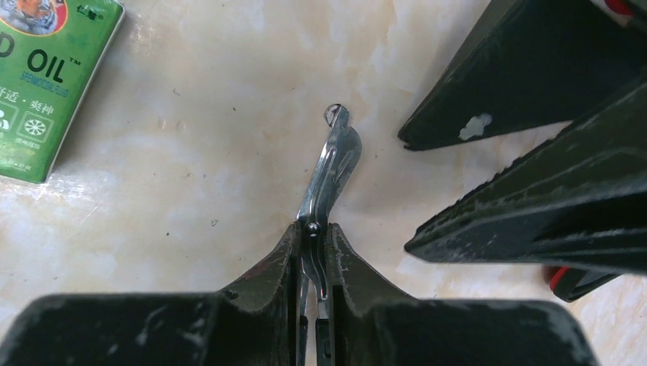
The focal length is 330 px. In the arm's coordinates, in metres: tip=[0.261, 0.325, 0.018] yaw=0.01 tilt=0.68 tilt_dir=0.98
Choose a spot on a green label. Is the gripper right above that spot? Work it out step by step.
Green label: pixel (55, 30)
Spot straight below the gripper: (309, 225)
Error right in the image ≈ -0.078 m
Error up in the image ≈ 0.077 m
Image right, in the arm's axes = (cos(yaw), sin(yaw)) = (cos(0.01), sin(0.01)) = (1.000, 0.010)
Image up, in the arm's axes = (-sin(yaw), cos(yaw)) = (-0.010, 1.000)
Move = error right × image right + error up × image up = -0.078 × (1.000, 0.010) + 0.077 × (-0.010, 1.000) = (-0.079, 0.076) m
Target = tip + move = (0.261, 0.325) + (-0.079, 0.076) = (0.182, 0.401) m
Distance to move = √((-0.079)² + 0.076²) = 0.110 m
Lined up (within 0.02 m)? 0.110 ≥ 0.02, so no
